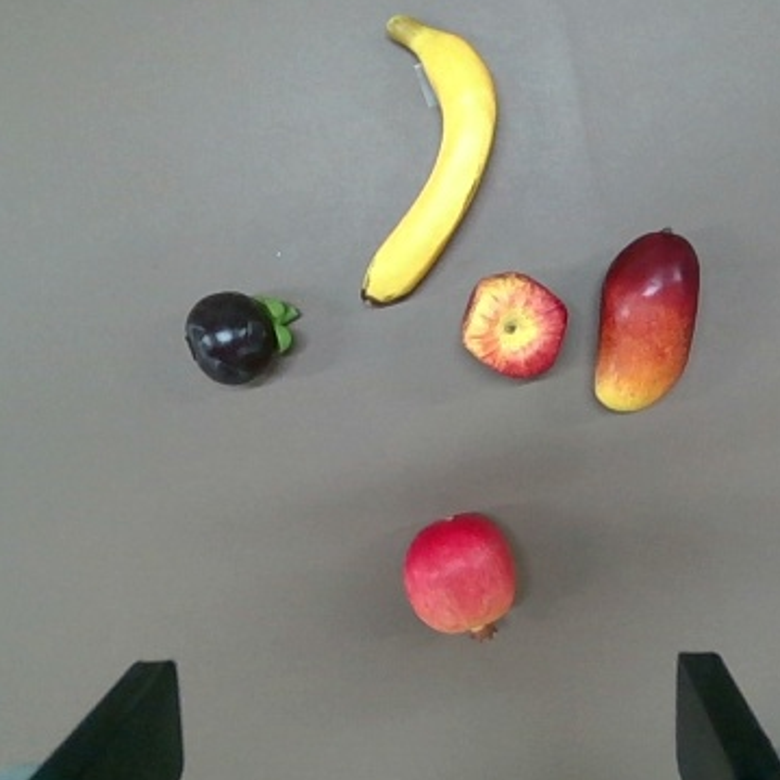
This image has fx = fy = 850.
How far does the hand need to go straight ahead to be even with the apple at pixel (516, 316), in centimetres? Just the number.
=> 38.2
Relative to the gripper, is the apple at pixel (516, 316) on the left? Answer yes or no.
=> No.
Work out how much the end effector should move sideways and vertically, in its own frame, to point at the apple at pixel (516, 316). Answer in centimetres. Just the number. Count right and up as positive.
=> (2.8, 5.5)
